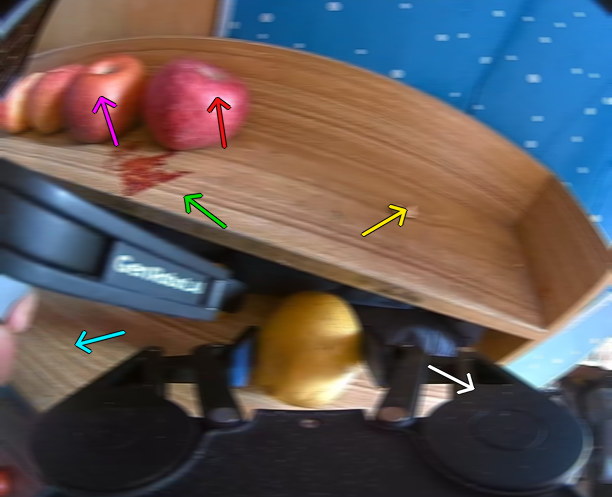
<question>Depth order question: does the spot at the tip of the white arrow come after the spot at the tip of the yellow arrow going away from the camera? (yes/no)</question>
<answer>No.</answer>
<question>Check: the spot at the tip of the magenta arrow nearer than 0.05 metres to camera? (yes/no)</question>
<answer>No.</answer>
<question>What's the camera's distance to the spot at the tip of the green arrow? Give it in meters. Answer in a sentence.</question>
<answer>Its depth is about 0.140 metres.</answer>
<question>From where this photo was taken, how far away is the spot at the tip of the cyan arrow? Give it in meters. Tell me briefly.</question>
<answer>Looks like 0.132 metres.</answer>
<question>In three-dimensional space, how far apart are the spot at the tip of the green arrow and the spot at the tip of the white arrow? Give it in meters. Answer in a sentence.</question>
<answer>It's about 0.151 metres.</answer>
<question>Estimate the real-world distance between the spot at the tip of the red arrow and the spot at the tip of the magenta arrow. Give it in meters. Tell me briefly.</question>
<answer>Close to 0.085 metres.</answer>
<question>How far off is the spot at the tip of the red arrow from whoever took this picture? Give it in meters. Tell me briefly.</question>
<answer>Maybe 0.135 metres.</answer>
